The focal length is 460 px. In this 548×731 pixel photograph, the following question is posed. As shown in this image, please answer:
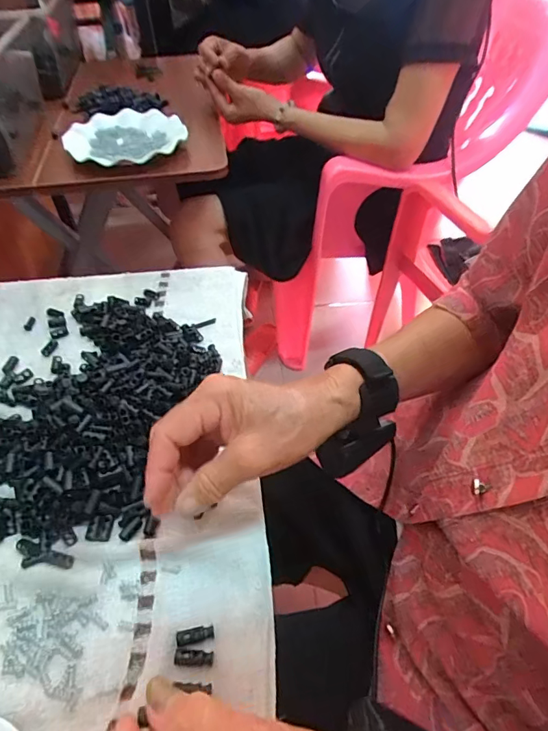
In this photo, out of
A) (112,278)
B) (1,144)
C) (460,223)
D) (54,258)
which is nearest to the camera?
(112,278)

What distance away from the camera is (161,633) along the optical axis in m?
0.302

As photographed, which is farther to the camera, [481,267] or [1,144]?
[1,144]

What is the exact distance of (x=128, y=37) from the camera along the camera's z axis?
185.2cm

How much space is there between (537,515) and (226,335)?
0.329 m

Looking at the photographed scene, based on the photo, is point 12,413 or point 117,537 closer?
point 117,537

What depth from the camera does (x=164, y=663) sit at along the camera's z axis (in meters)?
0.290

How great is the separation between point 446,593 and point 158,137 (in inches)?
28.87

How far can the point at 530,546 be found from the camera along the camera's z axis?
250 mm

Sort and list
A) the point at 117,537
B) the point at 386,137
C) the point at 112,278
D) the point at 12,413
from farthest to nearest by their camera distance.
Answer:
1. the point at 386,137
2. the point at 112,278
3. the point at 12,413
4. the point at 117,537

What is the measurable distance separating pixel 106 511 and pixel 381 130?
681mm

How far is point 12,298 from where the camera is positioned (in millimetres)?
530

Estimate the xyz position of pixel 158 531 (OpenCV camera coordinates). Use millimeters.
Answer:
(-87, 126, 346)

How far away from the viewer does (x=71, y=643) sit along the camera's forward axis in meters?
0.300

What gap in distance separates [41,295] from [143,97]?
19.53 inches

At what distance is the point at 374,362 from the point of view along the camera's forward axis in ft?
1.081

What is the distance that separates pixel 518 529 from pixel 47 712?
29.8 centimetres

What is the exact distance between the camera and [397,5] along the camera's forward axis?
2.836 ft

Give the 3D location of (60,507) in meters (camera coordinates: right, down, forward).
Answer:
(-0.161, 0.107, 0.344)

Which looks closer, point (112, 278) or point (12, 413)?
point (12, 413)

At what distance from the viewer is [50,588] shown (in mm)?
321

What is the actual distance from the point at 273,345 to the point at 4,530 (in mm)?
824

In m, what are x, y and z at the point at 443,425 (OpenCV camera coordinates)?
(0.134, 0.048, 0.360)
